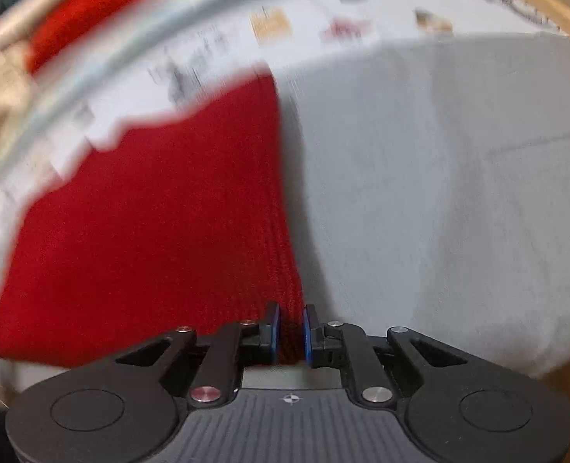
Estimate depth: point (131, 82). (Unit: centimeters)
48.2

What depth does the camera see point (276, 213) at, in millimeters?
175

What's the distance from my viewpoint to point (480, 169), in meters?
0.202

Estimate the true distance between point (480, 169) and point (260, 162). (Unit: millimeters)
182

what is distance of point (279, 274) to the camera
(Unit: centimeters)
15.7

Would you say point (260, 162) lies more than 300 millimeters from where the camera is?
Nope

